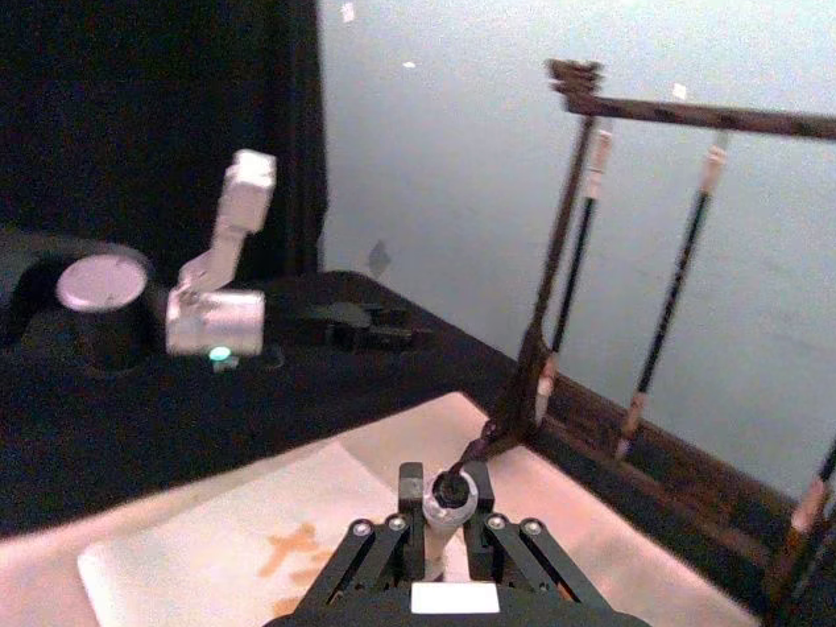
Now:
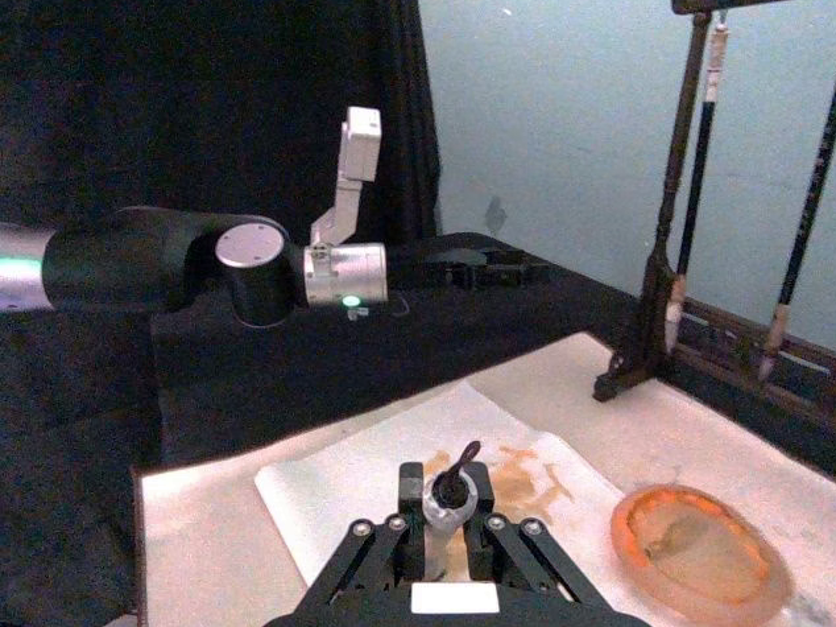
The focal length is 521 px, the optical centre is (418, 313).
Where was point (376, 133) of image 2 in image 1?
[265, 184]
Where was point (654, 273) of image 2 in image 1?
[530, 347]
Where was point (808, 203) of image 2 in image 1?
[668, 304]
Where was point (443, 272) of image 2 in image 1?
[324, 328]
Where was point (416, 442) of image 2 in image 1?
[279, 512]
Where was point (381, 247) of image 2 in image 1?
[260, 297]
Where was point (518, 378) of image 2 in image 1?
[392, 438]
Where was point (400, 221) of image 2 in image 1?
[279, 251]
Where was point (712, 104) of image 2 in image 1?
[594, 201]
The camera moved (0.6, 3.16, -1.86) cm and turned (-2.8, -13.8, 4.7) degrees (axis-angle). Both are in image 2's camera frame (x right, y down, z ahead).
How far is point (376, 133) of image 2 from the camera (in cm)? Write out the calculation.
Same point in image 1: (265, 184)
Lens distortion: small
Without the rotation = (265, 184) rotated by (2.8, 13.8, -4.7) degrees = (383, 170)
Disparity in y = 170 - 133 = 37 px
Pixels from centre = 170 - 313 = -143 px
Depth = (focal length * move down - pixels from centre * move ahead) / disparity = (521 * 3.16 - (-143) * (-1.86)) / 37 = (1646.36 - 265.98) / 37 = 1380.38 / 37 = 37.3 cm
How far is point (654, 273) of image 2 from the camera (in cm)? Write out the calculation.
Same point in image 1: (530, 347)
Lens distortion: small
Without the rotation = (530, 347) rotated by (2.8, 13.8, -4.7) degrees = (673, 308)
Disparity in y = 308 - 273 = 35 px
Pixels from centre = 308 - 313 = -5 px
Depth = (focal length * move down - pixels from centre * move ahead) / disparity = (521 * 3.16 - (-5) * (-1.86)) / 35 = (1646.36 - 9.3) / 35 = 1637.06 / 35 = 46.8 cm
